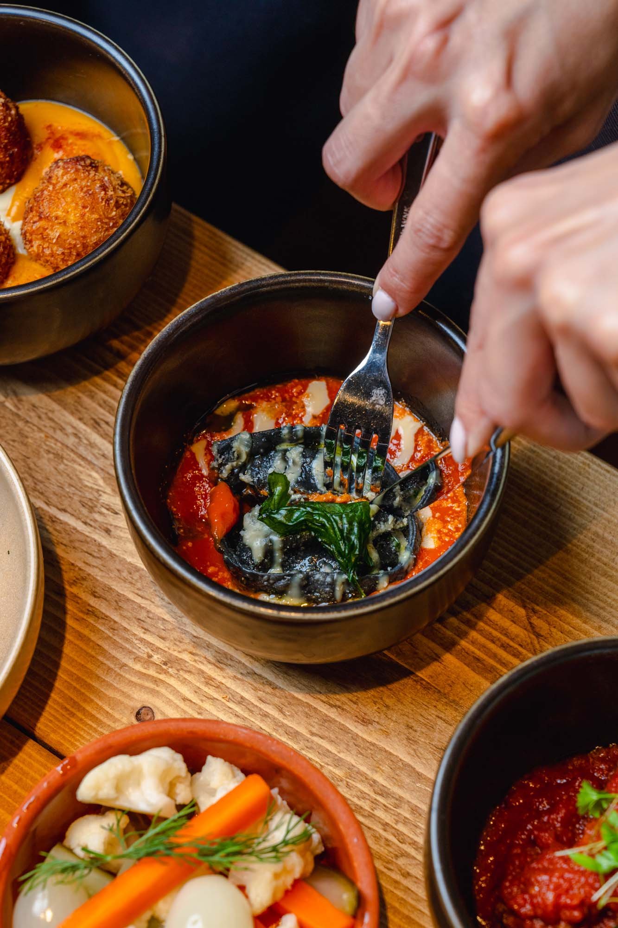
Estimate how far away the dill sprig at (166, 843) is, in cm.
61.0
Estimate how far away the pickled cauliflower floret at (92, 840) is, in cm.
62.2
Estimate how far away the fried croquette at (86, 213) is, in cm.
73.0
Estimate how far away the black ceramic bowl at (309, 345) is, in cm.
68.0
